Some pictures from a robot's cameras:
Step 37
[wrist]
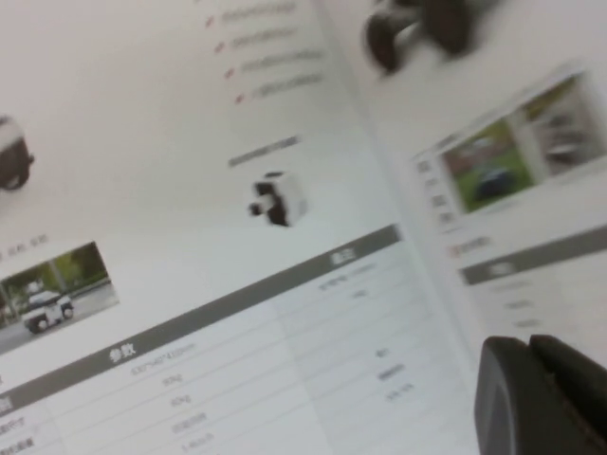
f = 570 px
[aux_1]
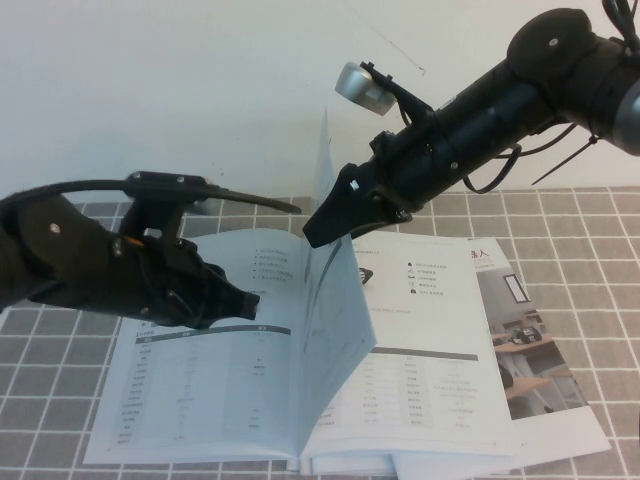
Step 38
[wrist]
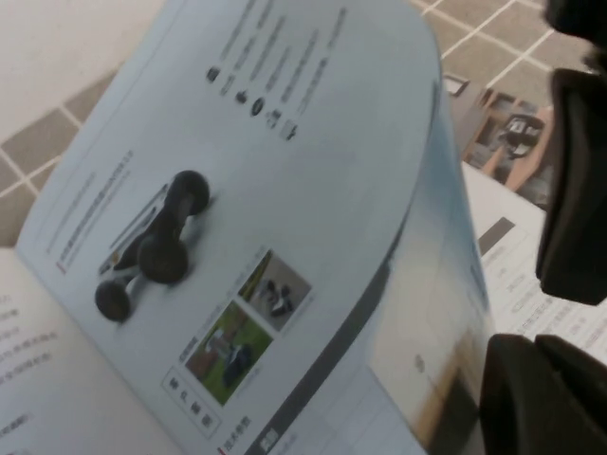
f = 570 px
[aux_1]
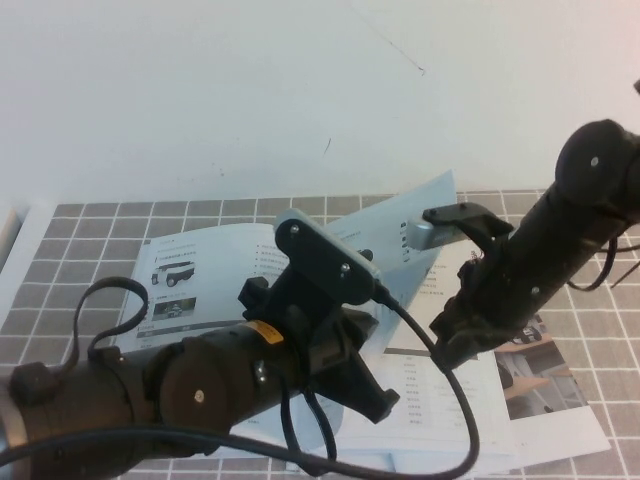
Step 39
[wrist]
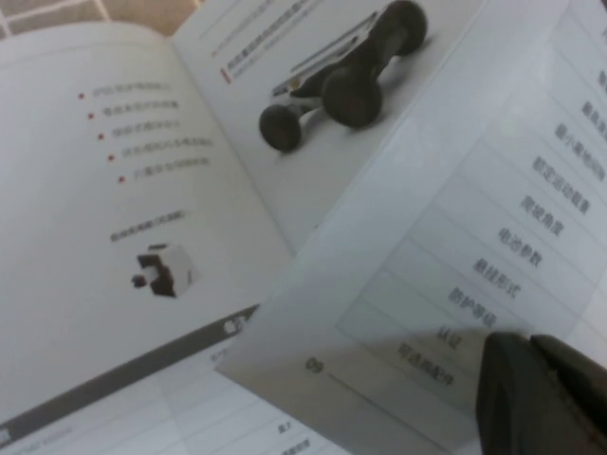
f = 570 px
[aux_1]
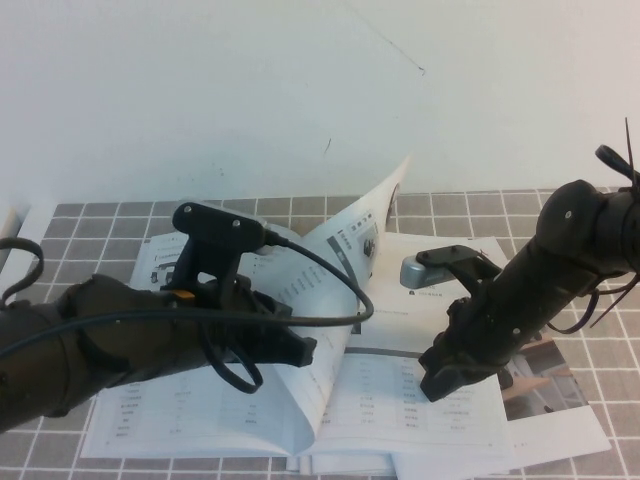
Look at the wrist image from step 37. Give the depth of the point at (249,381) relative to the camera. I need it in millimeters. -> 207 mm
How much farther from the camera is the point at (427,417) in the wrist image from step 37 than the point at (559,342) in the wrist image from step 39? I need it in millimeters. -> 115 mm
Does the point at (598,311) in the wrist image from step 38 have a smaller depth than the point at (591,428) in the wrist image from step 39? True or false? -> false
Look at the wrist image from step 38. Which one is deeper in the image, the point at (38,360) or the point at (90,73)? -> the point at (90,73)
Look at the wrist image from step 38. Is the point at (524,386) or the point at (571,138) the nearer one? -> the point at (524,386)
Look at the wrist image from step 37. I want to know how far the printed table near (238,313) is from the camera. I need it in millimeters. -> 209 mm
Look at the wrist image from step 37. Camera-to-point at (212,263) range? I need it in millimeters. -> 210 mm
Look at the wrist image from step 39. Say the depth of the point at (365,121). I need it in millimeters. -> 238 mm
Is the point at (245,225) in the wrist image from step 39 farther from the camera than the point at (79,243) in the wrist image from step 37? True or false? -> true
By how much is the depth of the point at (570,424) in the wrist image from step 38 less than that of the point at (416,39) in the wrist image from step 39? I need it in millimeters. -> 155 mm
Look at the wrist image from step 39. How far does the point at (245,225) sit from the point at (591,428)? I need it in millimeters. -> 174 mm
